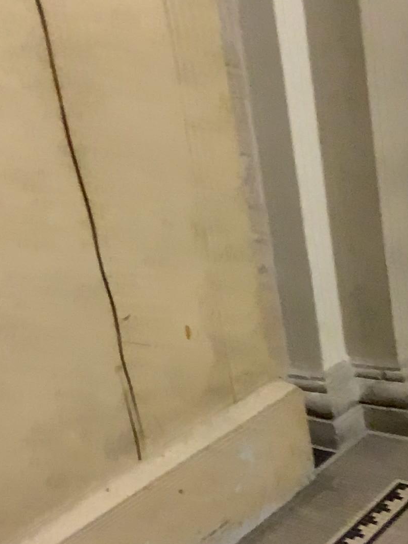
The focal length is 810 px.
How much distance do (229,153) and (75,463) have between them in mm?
1036

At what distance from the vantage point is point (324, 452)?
117 inches

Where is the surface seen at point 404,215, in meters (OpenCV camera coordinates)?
(0.76, -0.22, 3.11)

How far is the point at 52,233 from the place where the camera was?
6.72 ft

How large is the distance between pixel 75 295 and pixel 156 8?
838mm

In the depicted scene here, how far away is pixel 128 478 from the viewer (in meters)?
2.23

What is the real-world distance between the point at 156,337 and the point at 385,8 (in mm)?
1516

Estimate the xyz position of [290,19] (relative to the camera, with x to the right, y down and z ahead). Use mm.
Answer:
(298, -875, 2871)

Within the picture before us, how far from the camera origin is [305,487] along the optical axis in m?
2.78

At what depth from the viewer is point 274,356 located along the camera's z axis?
2771 millimetres

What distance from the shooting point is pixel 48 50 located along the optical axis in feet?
6.63

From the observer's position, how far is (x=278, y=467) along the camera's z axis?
2673 mm

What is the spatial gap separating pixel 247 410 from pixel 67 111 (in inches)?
42.9

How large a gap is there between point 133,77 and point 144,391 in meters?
0.87

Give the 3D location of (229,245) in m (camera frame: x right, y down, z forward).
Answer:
(0.08, -0.08, 2.53)

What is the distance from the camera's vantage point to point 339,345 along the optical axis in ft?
10.3

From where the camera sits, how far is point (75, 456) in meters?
2.12
